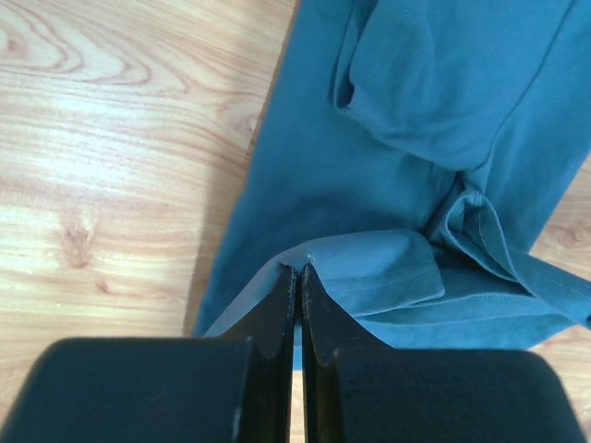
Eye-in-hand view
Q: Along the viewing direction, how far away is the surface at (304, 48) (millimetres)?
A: 188
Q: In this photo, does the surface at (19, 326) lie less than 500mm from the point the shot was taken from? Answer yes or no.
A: Yes
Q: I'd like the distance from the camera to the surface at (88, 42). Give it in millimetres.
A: 164
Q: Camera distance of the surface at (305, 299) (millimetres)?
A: 104
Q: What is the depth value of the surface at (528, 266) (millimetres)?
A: 207
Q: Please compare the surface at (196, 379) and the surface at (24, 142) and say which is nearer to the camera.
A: surface at (196, 379)
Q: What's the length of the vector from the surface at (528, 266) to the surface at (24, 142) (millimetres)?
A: 276
